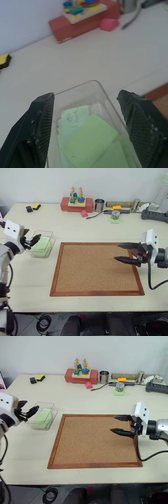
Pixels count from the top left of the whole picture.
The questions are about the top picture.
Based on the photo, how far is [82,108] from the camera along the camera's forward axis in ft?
0.84

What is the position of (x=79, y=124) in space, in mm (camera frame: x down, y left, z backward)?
(68, 7, -230)

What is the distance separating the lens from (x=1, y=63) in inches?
18.52

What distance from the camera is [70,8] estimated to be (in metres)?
0.47

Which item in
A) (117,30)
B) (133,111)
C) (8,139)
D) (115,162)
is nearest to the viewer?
(8,139)

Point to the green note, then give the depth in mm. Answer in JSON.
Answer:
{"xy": [93, 140], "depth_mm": 199}

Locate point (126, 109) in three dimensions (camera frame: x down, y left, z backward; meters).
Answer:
(0.017, -0.027, -0.090)

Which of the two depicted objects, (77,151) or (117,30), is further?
(117,30)

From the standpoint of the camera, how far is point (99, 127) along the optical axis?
213mm

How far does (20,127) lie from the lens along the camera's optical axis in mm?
62

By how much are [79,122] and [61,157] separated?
61mm

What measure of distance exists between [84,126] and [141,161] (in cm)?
15.4

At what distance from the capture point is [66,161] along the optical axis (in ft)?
0.62

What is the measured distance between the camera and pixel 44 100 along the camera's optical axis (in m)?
0.08

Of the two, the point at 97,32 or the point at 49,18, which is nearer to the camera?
the point at 97,32

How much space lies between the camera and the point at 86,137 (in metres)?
0.21

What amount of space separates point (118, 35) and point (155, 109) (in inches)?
15.83
